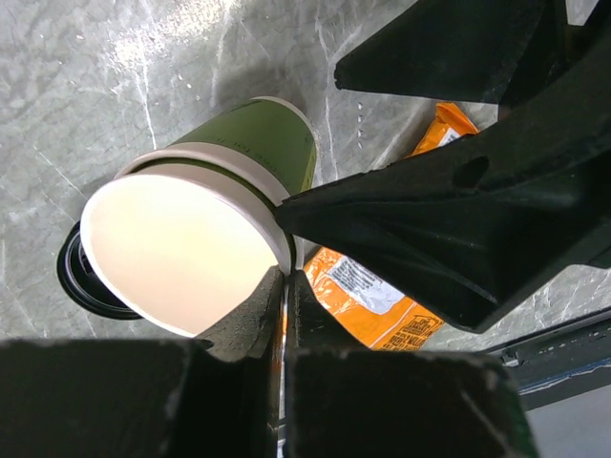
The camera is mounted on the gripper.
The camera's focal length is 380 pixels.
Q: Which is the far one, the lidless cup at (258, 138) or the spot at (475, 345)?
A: The spot at (475, 345).
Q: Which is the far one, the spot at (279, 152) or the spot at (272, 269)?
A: The spot at (279, 152).
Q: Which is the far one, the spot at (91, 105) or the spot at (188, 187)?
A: The spot at (91, 105).
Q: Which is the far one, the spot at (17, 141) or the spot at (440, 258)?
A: The spot at (17, 141).
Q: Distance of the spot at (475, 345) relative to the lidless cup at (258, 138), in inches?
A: Approximately 14.9 inches.
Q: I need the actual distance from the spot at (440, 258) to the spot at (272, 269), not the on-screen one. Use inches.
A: Approximately 2.3 inches.
